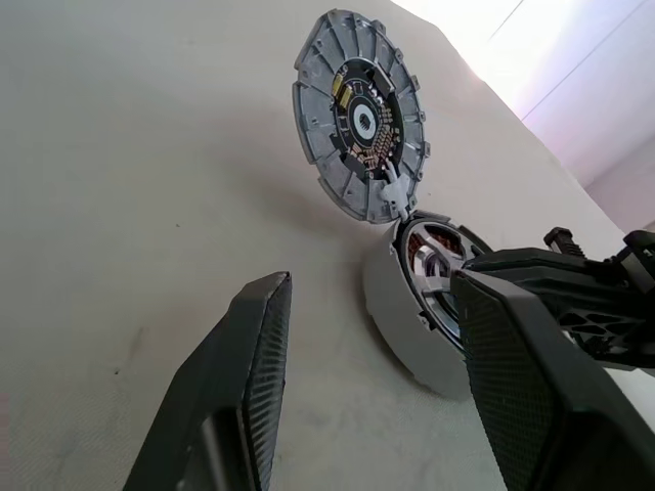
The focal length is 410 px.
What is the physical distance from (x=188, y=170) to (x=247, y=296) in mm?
108

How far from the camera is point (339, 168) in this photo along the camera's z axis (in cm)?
16.4

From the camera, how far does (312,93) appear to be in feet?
0.504

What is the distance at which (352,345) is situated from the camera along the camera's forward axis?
16.7cm

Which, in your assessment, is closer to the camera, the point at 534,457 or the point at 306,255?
the point at 534,457

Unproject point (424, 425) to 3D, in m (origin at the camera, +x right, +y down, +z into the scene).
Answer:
(0.039, 0.070, 0.161)

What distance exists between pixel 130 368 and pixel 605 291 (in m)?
0.179

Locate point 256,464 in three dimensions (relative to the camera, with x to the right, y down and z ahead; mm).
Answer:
(-12, 36, 68)

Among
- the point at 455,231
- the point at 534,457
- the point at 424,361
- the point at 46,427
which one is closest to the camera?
the point at 534,457

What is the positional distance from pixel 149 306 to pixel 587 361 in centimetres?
11.9

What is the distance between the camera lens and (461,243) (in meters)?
0.213

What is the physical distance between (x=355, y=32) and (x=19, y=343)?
0.164 metres

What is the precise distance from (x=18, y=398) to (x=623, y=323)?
212 millimetres

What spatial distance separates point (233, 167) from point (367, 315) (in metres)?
0.095

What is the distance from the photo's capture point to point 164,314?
13.1 cm

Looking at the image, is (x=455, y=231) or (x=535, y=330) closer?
(x=535, y=330)

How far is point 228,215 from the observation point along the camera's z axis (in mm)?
175

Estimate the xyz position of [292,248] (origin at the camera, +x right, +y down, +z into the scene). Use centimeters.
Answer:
(-1.5, -0.1, 18.4)

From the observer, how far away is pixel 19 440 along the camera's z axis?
9.4 centimetres

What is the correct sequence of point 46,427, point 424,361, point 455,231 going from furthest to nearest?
point 455,231, point 424,361, point 46,427

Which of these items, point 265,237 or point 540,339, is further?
point 265,237

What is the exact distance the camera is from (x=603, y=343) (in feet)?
0.594

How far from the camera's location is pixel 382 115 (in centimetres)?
19.0
